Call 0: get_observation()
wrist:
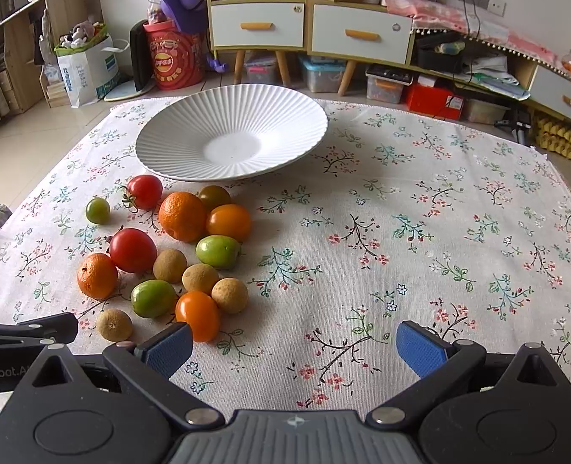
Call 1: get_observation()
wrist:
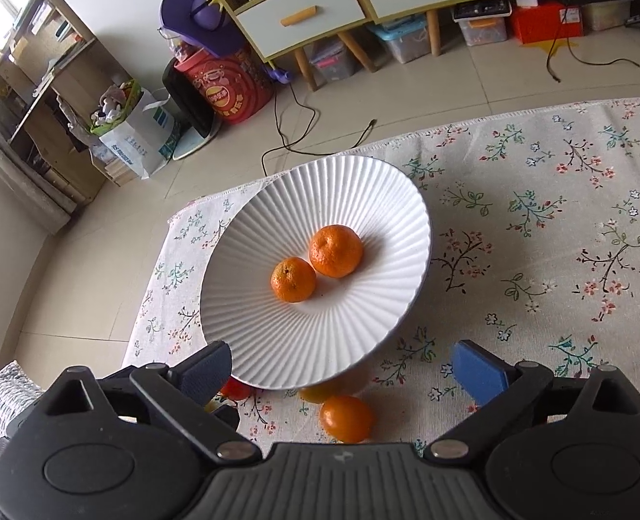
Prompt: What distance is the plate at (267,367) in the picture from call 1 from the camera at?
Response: Somewhere near 23.9 cm.

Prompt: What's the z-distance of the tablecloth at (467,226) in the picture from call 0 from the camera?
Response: Estimated at 26.3 cm.

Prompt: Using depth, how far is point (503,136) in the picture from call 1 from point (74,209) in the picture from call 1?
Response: Straight line: 227.2 cm.

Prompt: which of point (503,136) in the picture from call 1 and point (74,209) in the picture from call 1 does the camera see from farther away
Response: Point (74,209) in the picture from call 1 is further away.

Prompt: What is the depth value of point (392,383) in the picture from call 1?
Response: That's 22.3 cm.

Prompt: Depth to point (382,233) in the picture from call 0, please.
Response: 25.7 cm, roughly.

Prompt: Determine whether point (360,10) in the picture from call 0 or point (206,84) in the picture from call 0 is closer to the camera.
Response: Point (360,10) in the picture from call 0 is in front.

